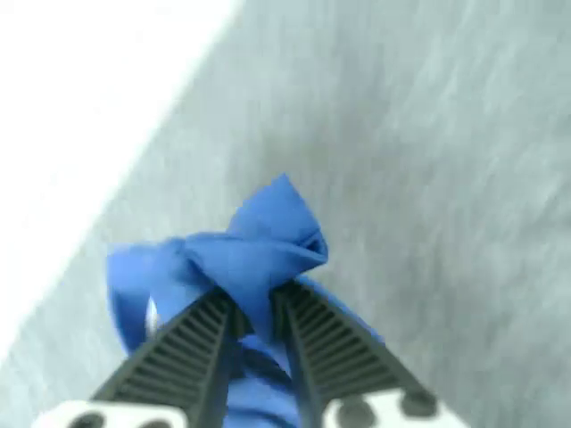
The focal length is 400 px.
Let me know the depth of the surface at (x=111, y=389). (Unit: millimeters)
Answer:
82 mm
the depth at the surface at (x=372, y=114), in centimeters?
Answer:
27.1 cm
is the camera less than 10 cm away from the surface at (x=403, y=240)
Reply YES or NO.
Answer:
NO
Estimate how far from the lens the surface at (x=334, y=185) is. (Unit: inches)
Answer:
10.8 in
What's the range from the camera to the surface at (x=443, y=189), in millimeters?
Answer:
247 mm
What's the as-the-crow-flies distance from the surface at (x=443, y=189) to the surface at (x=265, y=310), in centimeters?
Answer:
16.8 cm
